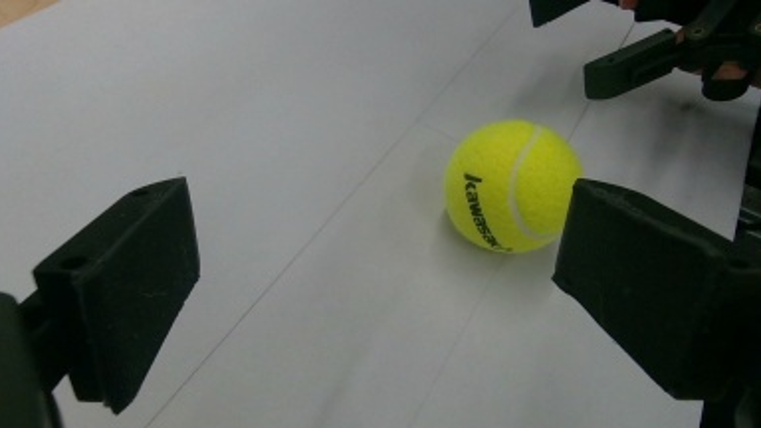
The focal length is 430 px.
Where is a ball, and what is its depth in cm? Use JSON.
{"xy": [510, 183], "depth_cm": 19.4}
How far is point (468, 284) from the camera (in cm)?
22.8
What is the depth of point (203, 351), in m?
0.198
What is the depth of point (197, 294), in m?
0.214
